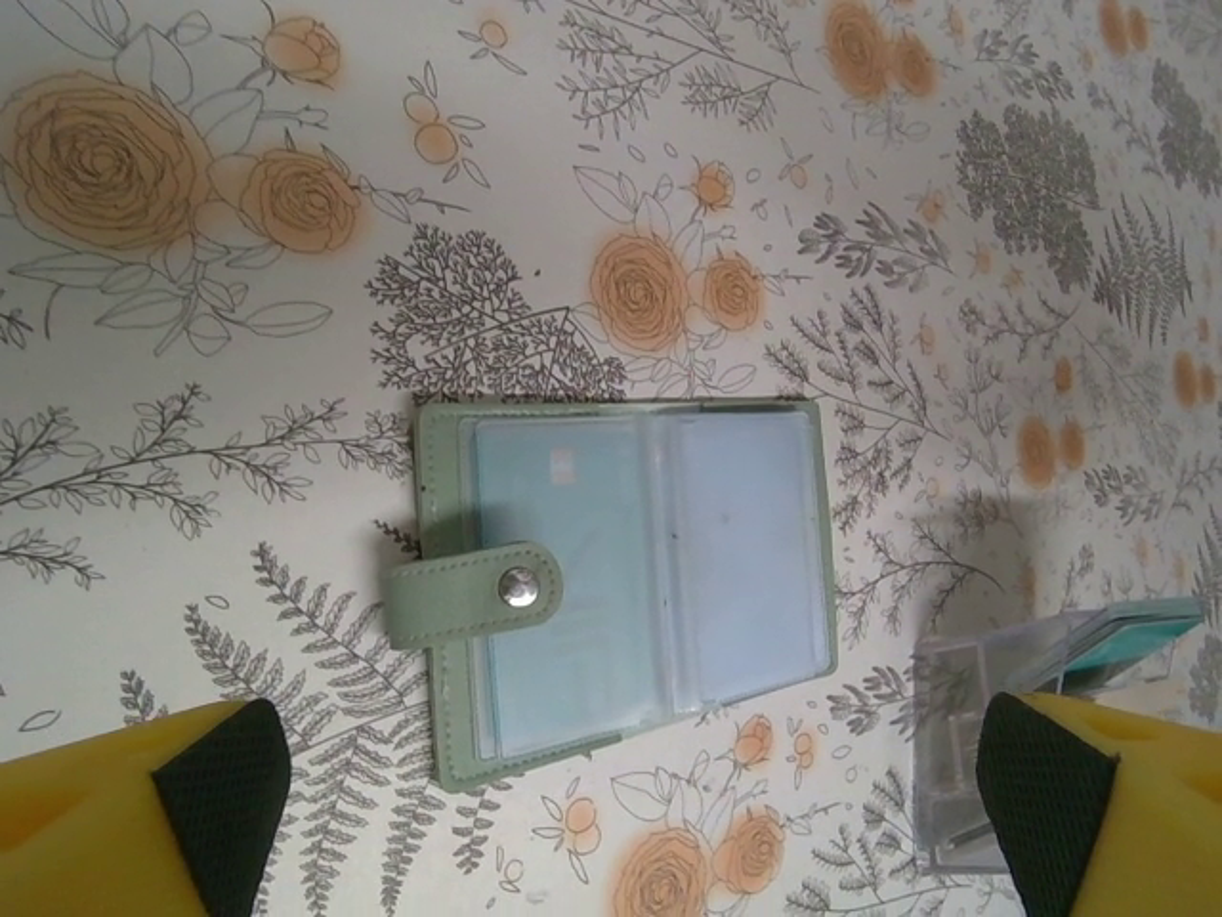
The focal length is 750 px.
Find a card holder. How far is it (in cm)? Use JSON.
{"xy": [631, 583], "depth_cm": 22.9}
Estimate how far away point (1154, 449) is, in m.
0.47
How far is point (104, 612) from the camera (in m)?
0.16
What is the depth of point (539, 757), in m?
0.21
